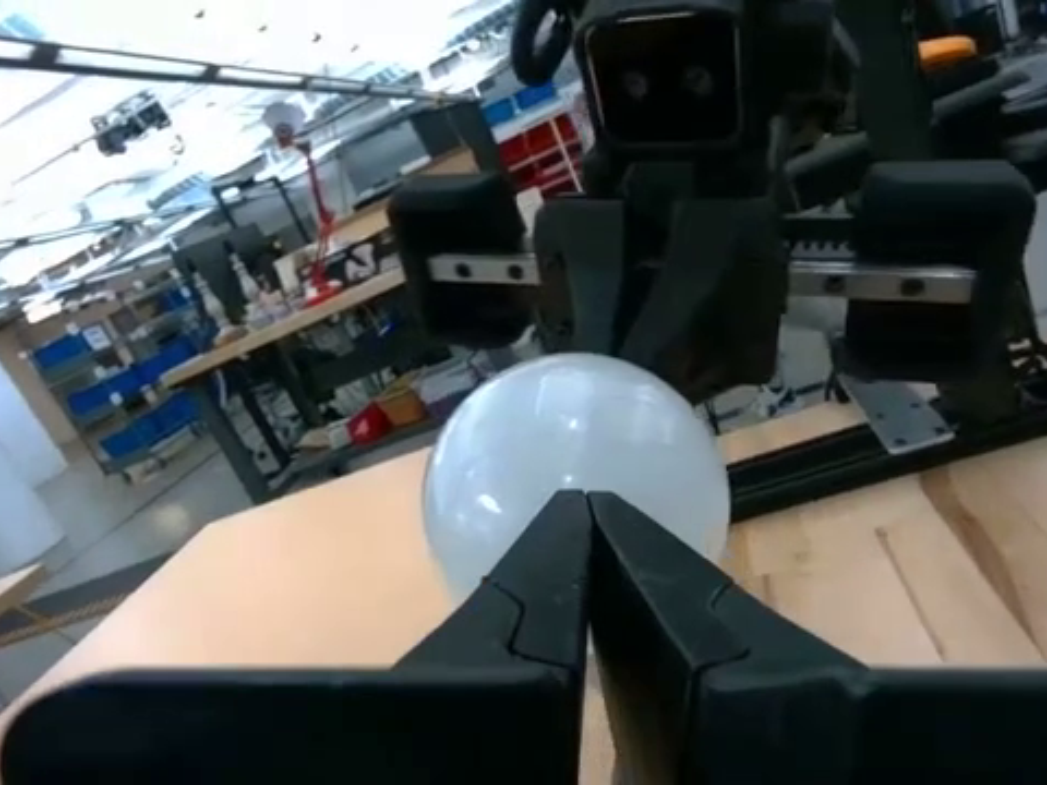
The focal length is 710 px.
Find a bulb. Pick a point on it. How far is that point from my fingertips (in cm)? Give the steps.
Where the fingertips would meet: pixel (588, 522), depth ≈ 11.0 cm
Bulb: pixel (576, 424), depth ≈ 12.7 cm
Ahead = object depth - fingertip depth = 12.7 - 11.0 = 1.7 cm
Right of the fingertips ≈ -0.1 cm
Down from the fingertips ≈ -1.5 cm
Total distance = √(ahead² + right² + down²) = √(1.7² + (-0.1)² + (-1.5)²) = 2.3 cm
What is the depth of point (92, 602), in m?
3.248
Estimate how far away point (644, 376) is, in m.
0.140
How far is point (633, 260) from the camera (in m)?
0.197
